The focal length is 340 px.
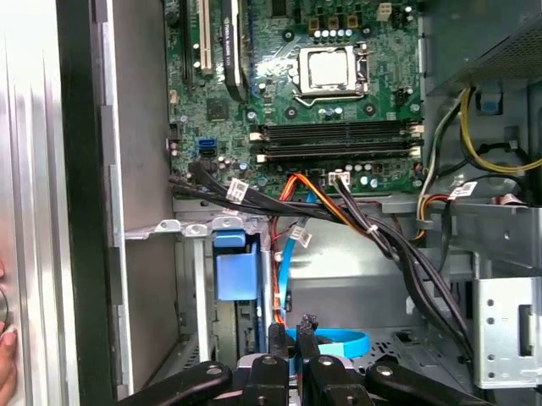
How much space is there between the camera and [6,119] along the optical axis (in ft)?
1.149

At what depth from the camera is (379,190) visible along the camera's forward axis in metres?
0.328

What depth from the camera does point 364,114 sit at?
1.057 feet

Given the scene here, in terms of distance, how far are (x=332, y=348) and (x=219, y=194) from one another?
0.150 m

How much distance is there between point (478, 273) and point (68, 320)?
394 mm

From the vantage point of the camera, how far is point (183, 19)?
320 mm

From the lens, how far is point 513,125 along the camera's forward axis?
32.7 centimetres

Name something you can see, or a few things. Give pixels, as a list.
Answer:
- blue flat cable (339,343)

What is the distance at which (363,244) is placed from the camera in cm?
34.4

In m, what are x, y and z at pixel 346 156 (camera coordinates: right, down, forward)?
(0.071, -0.048, 0.314)

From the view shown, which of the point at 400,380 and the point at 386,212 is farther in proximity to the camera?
the point at 386,212

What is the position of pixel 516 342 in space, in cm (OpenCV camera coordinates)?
(13.3, 7.4, 18.0)

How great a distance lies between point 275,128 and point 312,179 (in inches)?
2.47

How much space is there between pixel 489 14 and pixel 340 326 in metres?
0.292

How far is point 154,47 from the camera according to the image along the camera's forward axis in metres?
0.300

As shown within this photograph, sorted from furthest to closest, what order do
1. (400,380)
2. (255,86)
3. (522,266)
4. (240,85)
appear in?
(255,86), (240,85), (522,266), (400,380)

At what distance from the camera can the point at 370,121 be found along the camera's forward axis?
0.317 metres

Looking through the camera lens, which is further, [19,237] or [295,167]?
[19,237]
